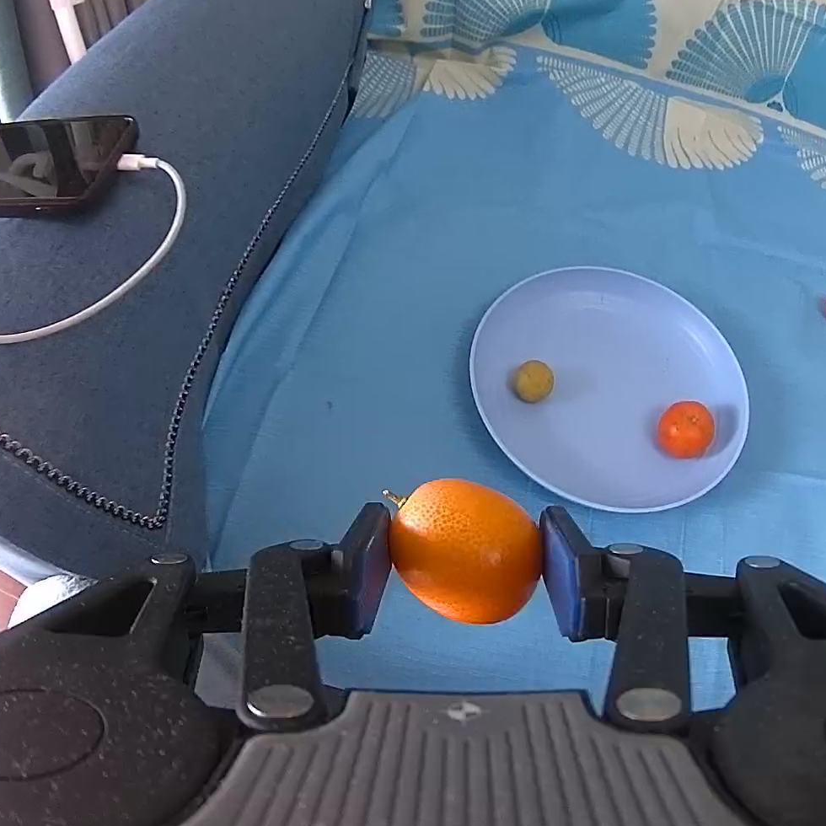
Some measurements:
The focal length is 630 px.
> Is pulling the orange fruit at (465,548) to the right in the photo a way to move it away from the phone?
Yes
> If the robot exchanged the positions of the orange fruit at (465,548) and the phone, would the orange fruit at (465,548) appear on the right or left of the phone?
Left
> If the goal is to get the pale blue plate at (624,346) farther from the photo's vertical midline, should I tap its left or right side?
Left
